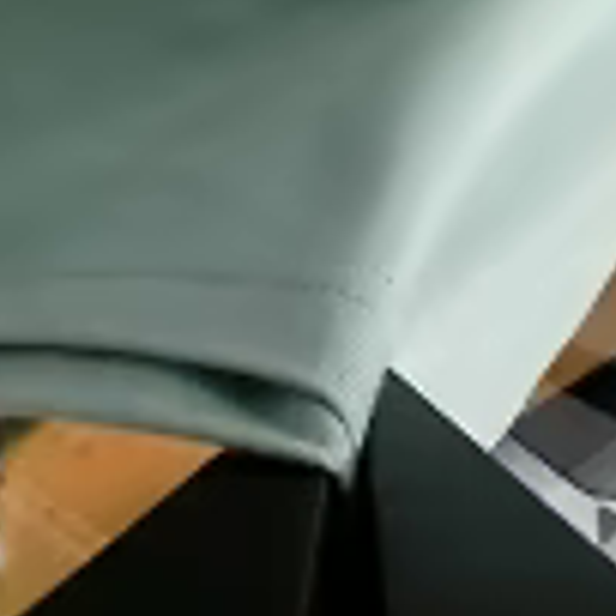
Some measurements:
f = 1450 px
Depth to point (383, 395), please. Tell me briefly.
Answer: Point (383, 395) is at a depth of 15.5 centimeters.
Distance of point (383, 395) relative to point (425, 522)? Tell me briefly.
Answer: Measured in 3D, the distance from point (425, 522) to point (383, 395) is 2.6 centimeters.
Point (389, 462) and point (594, 606): distance? Tell me briefly.
Answer: The vector from point (389, 462) to point (594, 606) has a length of 3.1 centimeters.
What's the distance from my viewpoint to point (389, 462)? Tell me briefly.
Answer: In this image, the depth of point (389, 462) is roughly 14.1 centimeters.
